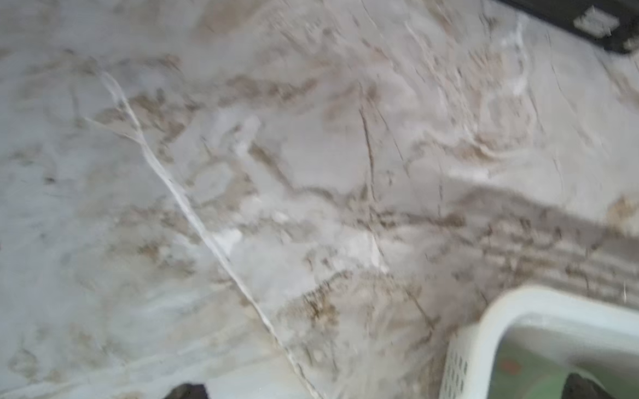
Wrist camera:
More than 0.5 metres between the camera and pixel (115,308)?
No
